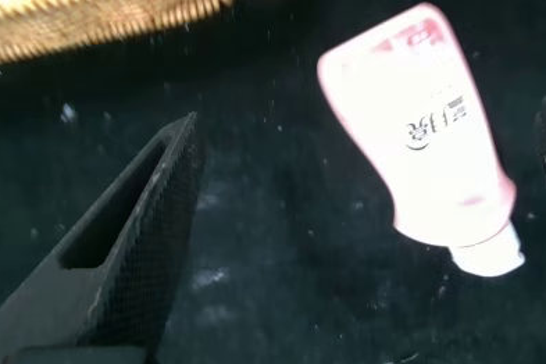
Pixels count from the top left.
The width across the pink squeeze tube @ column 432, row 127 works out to 5 centimeters.
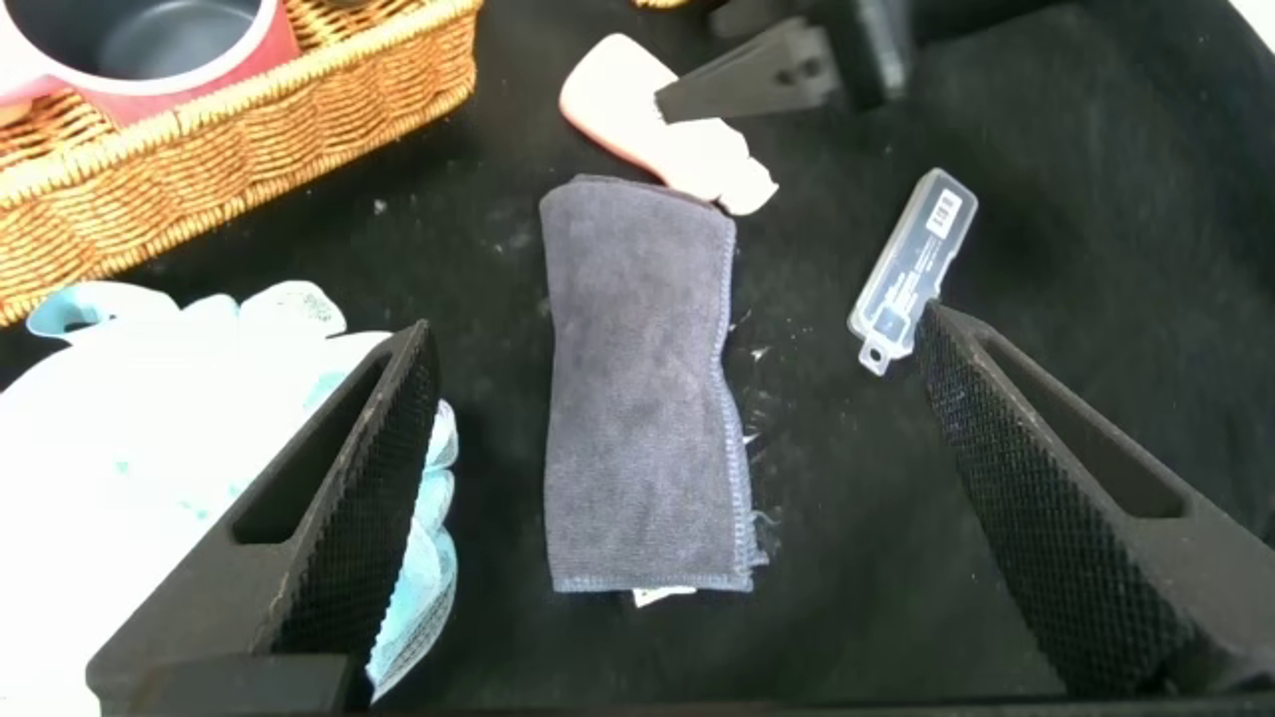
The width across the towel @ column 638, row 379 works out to 8 centimeters.
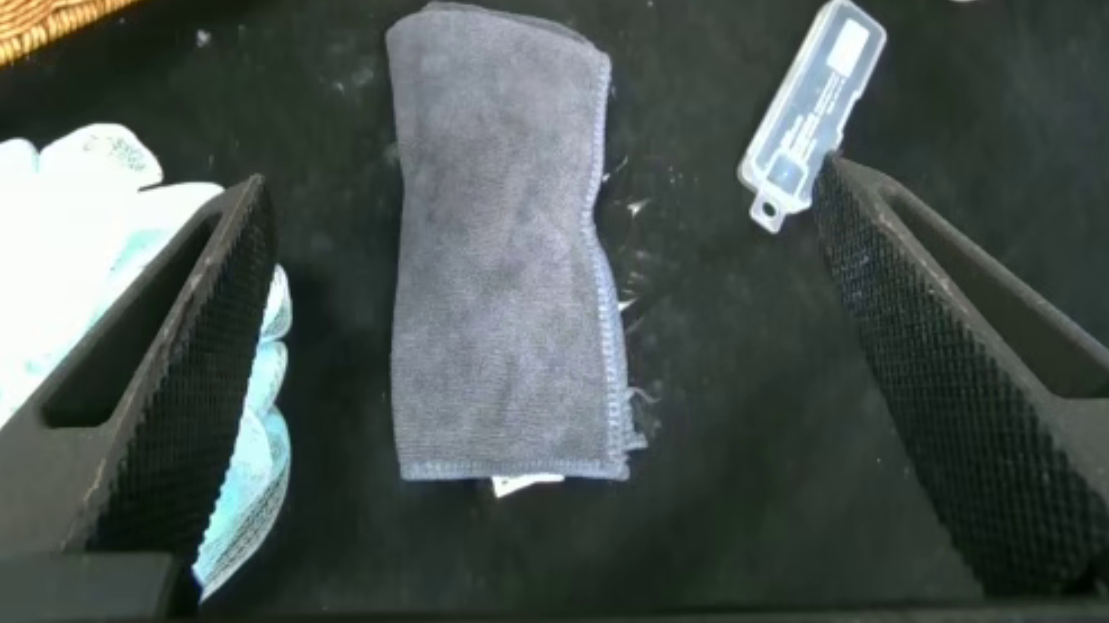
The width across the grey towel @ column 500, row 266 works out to 8 centimeters.
